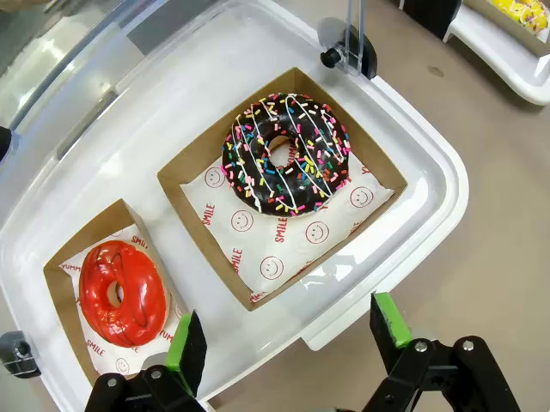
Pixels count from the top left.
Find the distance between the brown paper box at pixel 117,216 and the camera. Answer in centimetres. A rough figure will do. 24cm
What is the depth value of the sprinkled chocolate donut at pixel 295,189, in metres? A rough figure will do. 0.21m
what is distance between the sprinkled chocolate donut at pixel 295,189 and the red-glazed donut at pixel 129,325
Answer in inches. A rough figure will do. 6in
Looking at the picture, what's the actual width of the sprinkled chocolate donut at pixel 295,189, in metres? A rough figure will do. 0.09m
